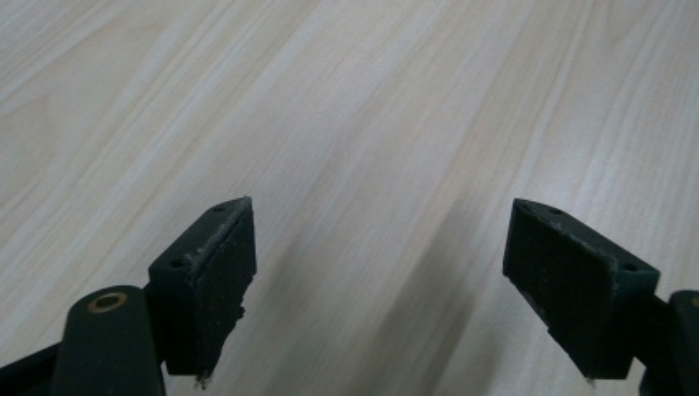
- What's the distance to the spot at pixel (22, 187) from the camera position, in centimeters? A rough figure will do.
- 13 cm.
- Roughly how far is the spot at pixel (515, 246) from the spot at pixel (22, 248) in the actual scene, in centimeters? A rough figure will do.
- 16 cm.
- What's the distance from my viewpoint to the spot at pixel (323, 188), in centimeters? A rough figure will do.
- 13 cm.
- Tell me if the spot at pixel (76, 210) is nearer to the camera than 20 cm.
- Yes.
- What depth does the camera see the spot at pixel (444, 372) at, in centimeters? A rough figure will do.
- 11 cm.
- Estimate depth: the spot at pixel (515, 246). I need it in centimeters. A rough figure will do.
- 9 cm.
